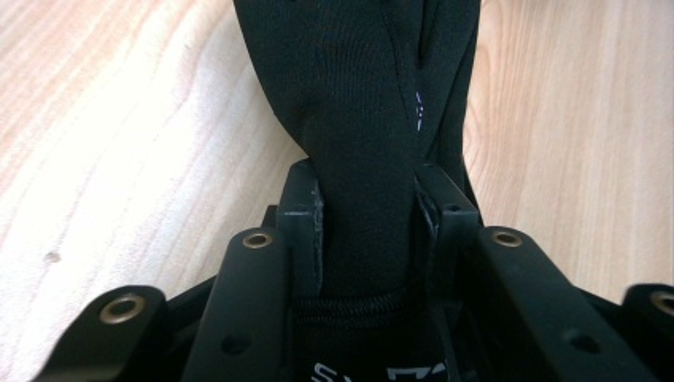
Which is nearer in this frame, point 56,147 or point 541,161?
point 56,147

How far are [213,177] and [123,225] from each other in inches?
1.35

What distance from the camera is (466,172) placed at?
0.488 ft

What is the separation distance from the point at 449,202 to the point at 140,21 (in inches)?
5.85

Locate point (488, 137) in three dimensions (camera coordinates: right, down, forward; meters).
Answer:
(0.073, -0.025, 0.164)

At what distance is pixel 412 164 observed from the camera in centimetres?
9.2

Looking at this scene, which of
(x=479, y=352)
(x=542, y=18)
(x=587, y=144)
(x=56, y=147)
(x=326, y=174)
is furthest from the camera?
(x=542, y=18)

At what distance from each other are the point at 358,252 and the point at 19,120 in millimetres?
130

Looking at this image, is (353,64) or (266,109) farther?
(266,109)

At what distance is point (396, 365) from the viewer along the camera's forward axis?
0.087m

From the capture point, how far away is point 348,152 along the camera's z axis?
3.48 inches

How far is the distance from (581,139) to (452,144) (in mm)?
99

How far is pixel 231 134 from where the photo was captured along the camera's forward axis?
13.7 centimetres

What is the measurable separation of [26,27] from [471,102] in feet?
0.632

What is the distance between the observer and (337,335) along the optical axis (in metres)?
0.088

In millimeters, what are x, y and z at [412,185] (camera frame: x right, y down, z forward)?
(20, -1, 90)

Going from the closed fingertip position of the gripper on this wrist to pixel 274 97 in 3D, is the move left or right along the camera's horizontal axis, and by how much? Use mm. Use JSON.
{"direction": "left", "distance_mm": 29}

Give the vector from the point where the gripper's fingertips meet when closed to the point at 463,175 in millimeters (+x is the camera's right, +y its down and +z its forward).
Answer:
(39, -12, 21)

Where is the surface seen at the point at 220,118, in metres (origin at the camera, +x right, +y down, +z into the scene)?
(-0.046, -0.029, 0.139)

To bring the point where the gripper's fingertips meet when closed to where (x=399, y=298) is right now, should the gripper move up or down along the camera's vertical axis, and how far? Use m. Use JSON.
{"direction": "down", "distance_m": 0.021}

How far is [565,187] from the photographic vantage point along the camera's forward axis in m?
0.164

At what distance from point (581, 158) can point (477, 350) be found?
146mm

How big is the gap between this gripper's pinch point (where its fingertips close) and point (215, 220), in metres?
0.056

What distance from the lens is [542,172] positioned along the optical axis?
16.4 cm

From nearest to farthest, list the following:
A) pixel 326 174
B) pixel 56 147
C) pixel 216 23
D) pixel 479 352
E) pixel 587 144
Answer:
1. pixel 479 352
2. pixel 326 174
3. pixel 56 147
4. pixel 216 23
5. pixel 587 144

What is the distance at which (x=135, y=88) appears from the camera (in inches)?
5.33
